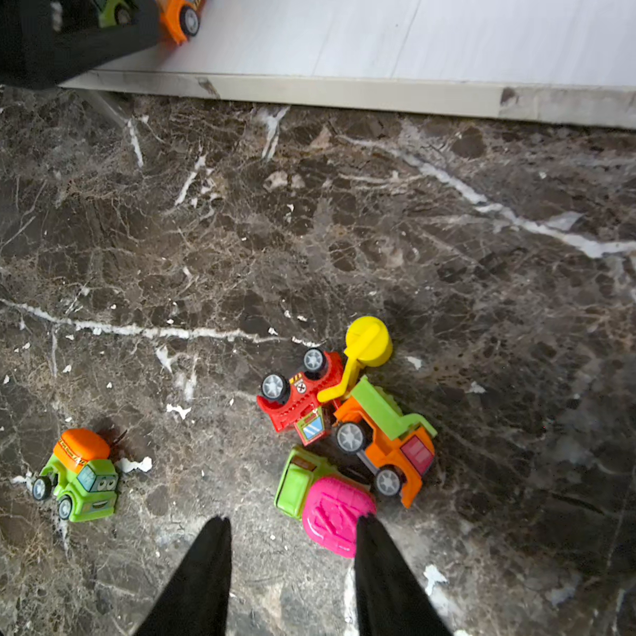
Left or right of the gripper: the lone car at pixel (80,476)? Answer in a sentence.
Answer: Horizontally, the lone car at pixel (80,476) is offset from the gripper to the left.
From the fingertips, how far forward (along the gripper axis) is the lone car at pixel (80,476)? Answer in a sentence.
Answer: The forward distance from the fingertips along the gripper's pointing direction to the lone car at pixel (80,476) is 88 millimetres.
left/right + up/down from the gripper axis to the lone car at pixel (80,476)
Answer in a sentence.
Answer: The alignment correction needed for the lone car at pixel (80,476) in gripper coordinates is 123 millimetres left and 80 millimetres down.
